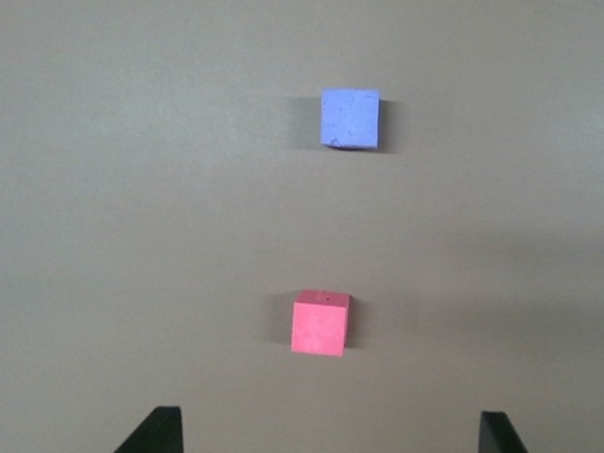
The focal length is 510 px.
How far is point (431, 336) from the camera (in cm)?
63.3
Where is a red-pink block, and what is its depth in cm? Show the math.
Location: (320, 311)
Opposite edges: (317, 353), (322, 290)
Size in the image = sqrt((322 - 317)^2 + (353 - 290)^2) = 63 px
Actual size: about 7.4 cm
Depth = focal length * actual size / size in the image = 510 * 7.4 / 63 = 59.9 cm
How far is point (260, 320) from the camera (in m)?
0.636
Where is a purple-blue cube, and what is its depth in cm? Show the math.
Location: (349, 109)
Opposite edges: (349, 147), (351, 88)
Size in the image = sqrt((351 - 349)^2 + (147 - 88)^2) = 59 px
Actual size: about 6.2 cm
Depth = focal length * actual size / size in the image = 510 * 6.2 / 59 = 53.6 cm
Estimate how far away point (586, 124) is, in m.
0.591
